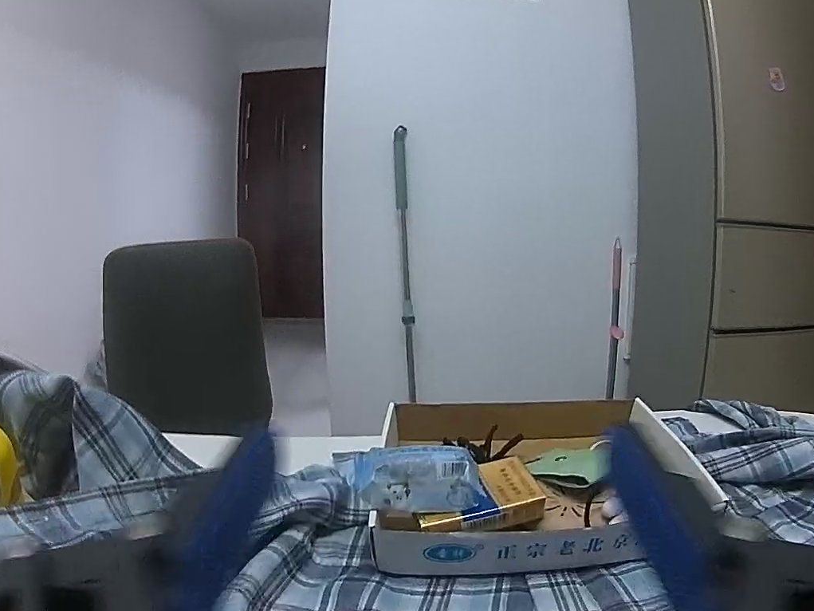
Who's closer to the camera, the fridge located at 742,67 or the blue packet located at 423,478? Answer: Depth-wise, of the fridge located at 742,67 and the blue packet located at 423,478, the nearer is the blue packet.
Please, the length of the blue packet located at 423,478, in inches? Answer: Along its longest axis, the blue packet located at 423,478 measures 3.3 inches.
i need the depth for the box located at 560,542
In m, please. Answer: The box located at 560,542 lies at roughly 0.269 meters from the camera.
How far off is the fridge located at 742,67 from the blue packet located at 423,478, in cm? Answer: From the blue packet located at 423,478 to the fridge located at 742,67 it is 111.4 centimeters.
